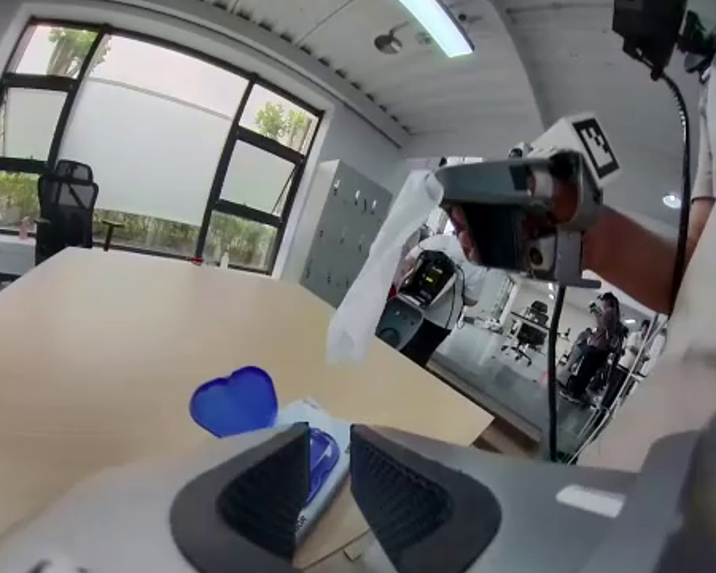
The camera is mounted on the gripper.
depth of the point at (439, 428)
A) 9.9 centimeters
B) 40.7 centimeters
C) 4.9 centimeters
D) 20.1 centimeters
B) 40.7 centimeters

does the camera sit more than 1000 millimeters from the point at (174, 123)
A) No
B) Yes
B) Yes

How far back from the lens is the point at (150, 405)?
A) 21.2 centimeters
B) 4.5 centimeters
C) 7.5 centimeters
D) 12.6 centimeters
A) 21.2 centimeters

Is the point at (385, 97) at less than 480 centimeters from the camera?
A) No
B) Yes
B) Yes

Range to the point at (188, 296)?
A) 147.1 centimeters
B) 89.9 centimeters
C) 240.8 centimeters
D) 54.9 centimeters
D) 54.9 centimeters

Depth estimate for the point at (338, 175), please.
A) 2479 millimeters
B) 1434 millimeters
A) 2479 millimeters

